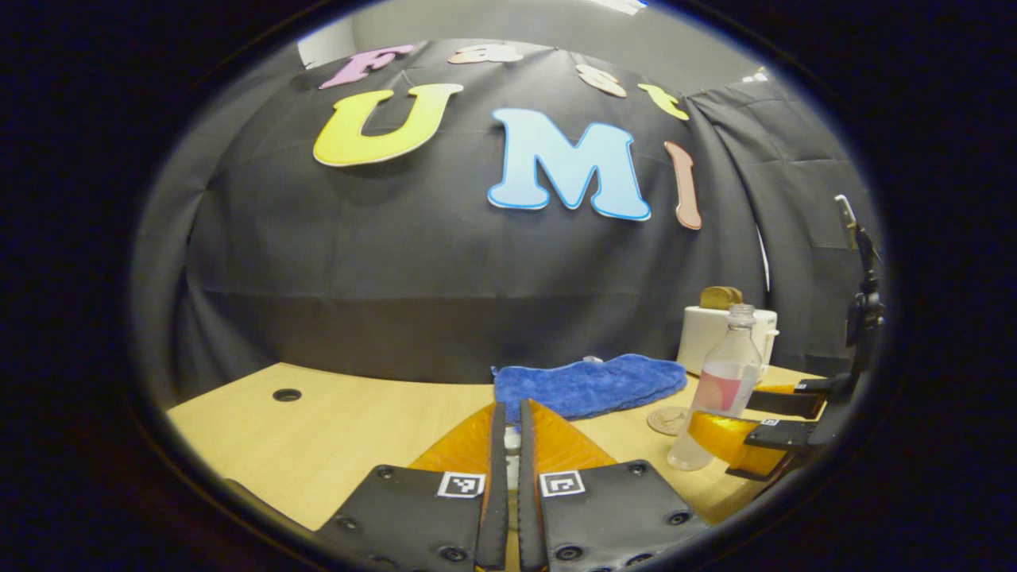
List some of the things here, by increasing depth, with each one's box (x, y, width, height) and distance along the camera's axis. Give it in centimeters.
1. round wooden coaster: [647, 406, 41, 29]; 26.7 cm
2. yellow letter U: [313, 83, 150, 84]; 36.8 cm
3. blue towel: [492, 354, 194, 70]; 37.9 cm
4. white toaster: [676, 306, 103, 69]; 41.8 cm
5. blue letter M: [488, 109, 163, 112]; 46.1 cm

